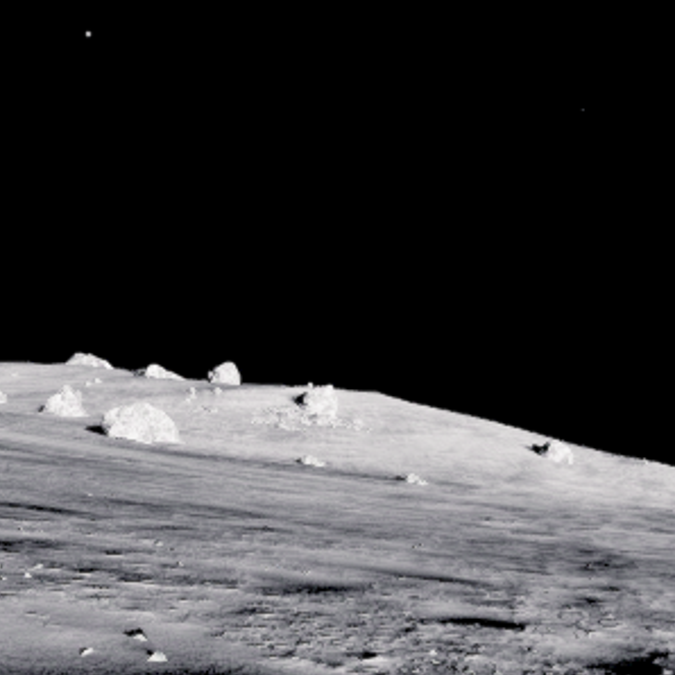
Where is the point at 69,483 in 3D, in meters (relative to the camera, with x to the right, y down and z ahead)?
(-4.07, 2.42, 12.01)

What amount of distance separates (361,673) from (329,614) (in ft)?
3.81

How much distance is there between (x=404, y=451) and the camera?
60.1 metres

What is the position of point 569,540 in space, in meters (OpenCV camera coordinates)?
(5.58, 4.96, 16.27)

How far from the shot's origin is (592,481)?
63145 millimetres

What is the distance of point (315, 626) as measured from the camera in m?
3.55

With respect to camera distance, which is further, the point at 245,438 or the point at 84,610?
the point at 245,438

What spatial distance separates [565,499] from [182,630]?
4768 centimetres

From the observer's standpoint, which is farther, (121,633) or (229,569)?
(229,569)

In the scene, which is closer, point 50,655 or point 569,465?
point 50,655

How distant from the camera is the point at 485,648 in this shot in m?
3.45

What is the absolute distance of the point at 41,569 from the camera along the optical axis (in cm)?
425

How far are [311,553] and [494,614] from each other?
2580 millimetres

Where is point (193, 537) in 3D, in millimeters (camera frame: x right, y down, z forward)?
(-1270, 1903, 6799)

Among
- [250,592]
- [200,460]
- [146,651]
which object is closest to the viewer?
[146,651]

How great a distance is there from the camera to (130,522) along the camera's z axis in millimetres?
7438

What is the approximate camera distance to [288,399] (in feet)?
244

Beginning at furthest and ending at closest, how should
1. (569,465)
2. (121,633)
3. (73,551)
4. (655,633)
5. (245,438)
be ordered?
1. (569,465)
2. (245,438)
3. (73,551)
4. (655,633)
5. (121,633)

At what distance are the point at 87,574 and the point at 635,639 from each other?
11.0ft

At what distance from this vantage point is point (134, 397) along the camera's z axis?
72.0 m

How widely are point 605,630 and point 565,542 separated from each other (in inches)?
461

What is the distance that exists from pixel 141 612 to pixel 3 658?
96cm

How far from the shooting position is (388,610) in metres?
4.23
